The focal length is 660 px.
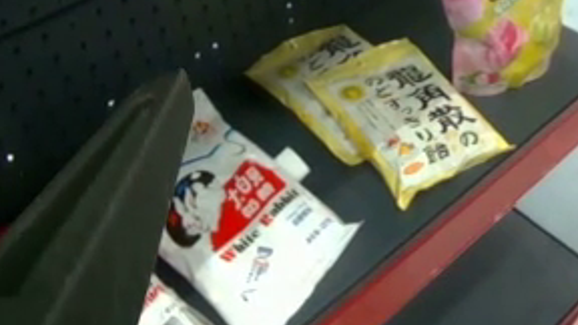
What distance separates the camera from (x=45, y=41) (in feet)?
1.96

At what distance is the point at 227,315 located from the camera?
0.53 meters

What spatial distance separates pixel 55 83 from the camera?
62.4 cm

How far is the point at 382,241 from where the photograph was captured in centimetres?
56.8

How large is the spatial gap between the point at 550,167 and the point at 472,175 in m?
0.09

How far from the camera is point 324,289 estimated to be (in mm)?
547

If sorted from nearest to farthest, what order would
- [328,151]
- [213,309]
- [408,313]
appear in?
[213,309]
[328,151]
[408,313]

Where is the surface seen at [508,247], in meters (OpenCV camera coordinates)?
(0.329, 0.130, 0.949)

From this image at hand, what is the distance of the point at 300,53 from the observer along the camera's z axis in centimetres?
72.6

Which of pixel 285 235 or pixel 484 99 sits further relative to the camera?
pixel 484 99

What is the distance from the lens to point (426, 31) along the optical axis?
0.74 m

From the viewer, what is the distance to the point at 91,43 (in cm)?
62.4

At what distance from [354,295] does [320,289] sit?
2.9 centimetres

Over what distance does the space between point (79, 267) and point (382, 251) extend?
0.49 meters

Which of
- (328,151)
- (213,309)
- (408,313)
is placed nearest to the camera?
(213,309)

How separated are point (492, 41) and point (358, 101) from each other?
0.14 meters

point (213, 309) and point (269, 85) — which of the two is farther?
point (269, 85)

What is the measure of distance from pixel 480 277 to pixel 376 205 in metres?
0.41

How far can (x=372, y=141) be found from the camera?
610 mm

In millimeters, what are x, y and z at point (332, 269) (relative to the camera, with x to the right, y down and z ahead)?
(38, 91, 556)

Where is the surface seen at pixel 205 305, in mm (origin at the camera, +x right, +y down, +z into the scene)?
(-63, 115, 547)

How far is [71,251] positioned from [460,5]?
557 mm

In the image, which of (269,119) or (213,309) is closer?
(213,309)
